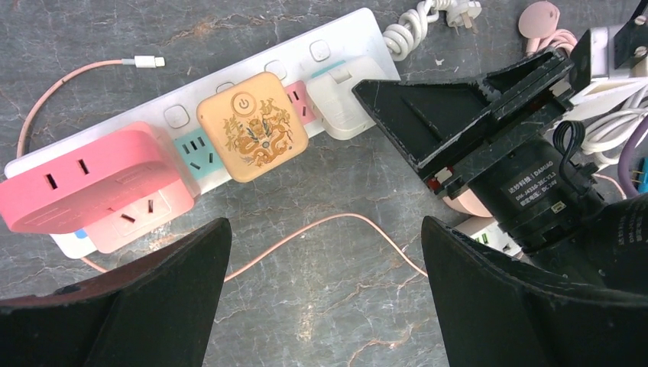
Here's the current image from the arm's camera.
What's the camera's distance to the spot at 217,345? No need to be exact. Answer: 30 cm or so.
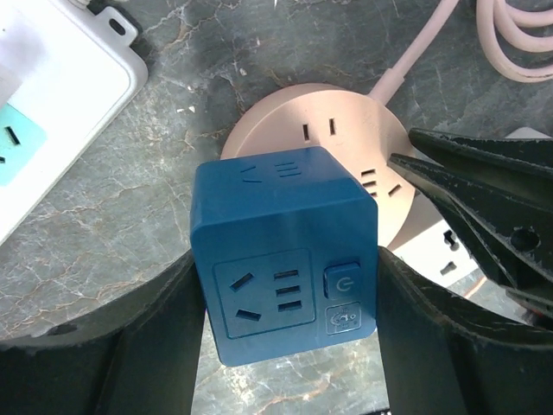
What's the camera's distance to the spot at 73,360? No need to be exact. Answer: 5 cm or so.
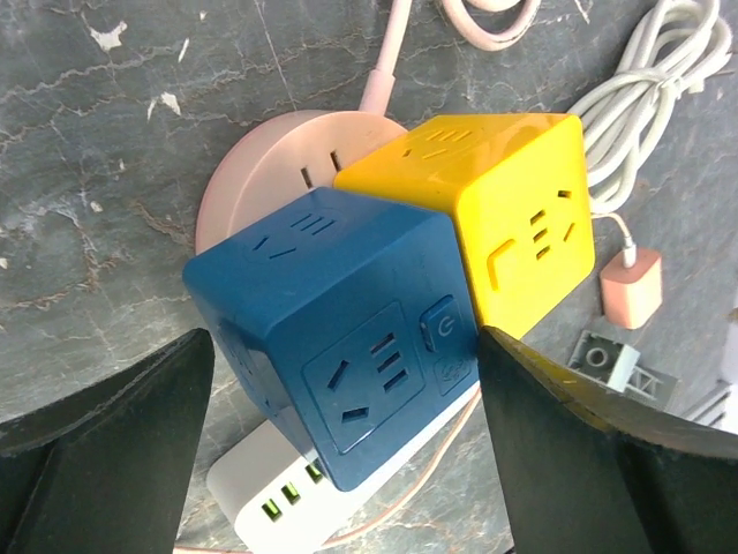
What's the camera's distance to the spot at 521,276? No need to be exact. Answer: 15 cm or so.
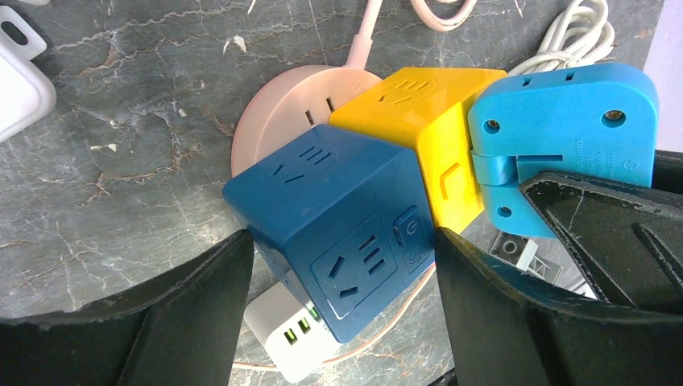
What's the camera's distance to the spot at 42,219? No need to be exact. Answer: 14 cm or so.
